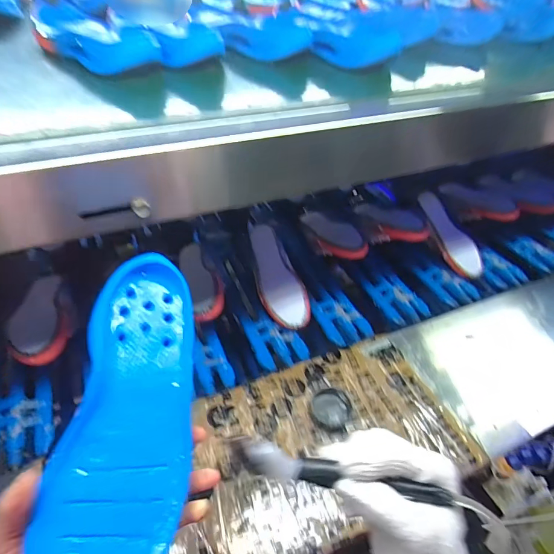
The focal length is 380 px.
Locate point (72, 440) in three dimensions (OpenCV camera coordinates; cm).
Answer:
(-14.2, 11.3, 26.3)

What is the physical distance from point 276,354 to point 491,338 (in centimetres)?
99.4

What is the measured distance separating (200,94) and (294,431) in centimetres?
48.5

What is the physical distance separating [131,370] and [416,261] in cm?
74.2

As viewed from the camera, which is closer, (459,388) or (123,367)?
(123,367)

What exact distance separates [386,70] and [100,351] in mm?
494

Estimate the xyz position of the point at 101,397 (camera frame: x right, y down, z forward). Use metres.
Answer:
(-0.130, 0.090, 0.281)

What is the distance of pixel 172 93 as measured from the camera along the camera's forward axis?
496mm

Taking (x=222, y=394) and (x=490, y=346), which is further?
(x=490, y=346)

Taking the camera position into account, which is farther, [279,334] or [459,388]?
[459,388]

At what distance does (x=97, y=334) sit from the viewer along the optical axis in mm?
296

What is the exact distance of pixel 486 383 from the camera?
1424mm

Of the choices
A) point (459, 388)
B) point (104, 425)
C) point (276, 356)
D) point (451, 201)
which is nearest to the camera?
point (104, 425)

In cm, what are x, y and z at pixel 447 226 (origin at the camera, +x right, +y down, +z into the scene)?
(40.9, -12.2, 90.7)

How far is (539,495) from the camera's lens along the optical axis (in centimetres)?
54.7

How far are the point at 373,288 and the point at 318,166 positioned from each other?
395 mm

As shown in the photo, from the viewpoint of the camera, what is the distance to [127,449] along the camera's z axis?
280 mm

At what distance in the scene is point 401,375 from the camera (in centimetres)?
62.3

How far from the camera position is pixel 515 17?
31.50 inches

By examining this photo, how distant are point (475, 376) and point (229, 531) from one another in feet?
4.254

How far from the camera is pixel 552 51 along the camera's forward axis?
2.453 ft

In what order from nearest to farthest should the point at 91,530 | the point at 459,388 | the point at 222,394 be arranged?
the point at 91,530
the point at 222,394
the point at 459,388

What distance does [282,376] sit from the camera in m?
0.603
